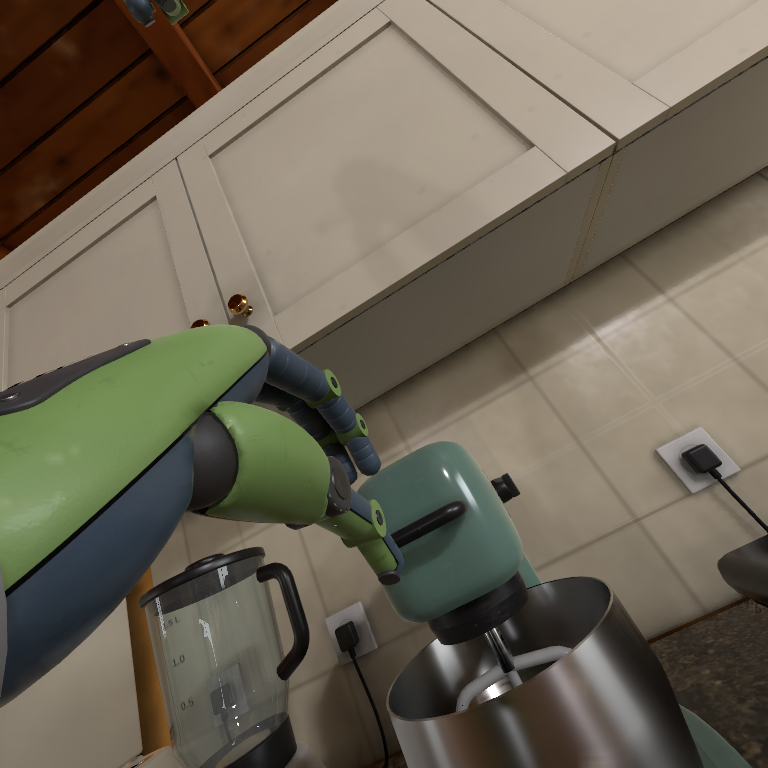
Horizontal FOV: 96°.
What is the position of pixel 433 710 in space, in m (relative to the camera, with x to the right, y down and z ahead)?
(0.045, 0.299, 0.314)

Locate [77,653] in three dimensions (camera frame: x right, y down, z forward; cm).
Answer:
(-61.2, 53.8, 68.4)

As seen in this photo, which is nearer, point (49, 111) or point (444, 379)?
point (444, 379)

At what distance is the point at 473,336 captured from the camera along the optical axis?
2.469 feet

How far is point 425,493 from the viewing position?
10.51 inches

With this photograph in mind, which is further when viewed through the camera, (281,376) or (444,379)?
(444,379)

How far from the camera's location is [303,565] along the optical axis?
0.740 m

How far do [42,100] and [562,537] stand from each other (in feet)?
5.107

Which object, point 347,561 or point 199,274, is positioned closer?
point 199,274

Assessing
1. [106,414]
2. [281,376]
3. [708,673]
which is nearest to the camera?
[106,414]

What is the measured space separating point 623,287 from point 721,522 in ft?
1.489

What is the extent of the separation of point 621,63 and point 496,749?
30.53 inches

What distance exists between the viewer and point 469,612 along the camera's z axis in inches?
10.02

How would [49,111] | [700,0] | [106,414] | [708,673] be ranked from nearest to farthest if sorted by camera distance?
[106,414], [708,673], [700,0], [49,111]

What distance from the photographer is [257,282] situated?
0.571 m

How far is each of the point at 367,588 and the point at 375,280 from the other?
0.592m

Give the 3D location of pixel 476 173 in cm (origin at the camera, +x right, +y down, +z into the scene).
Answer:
(13.8, -31.3, 51.0)

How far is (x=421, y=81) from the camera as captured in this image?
0.607 m

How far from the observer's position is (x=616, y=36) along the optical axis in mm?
506

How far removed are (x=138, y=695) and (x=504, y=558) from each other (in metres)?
1.004

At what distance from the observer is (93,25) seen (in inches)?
31.60

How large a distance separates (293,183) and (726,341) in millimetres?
844

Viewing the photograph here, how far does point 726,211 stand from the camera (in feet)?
2.269
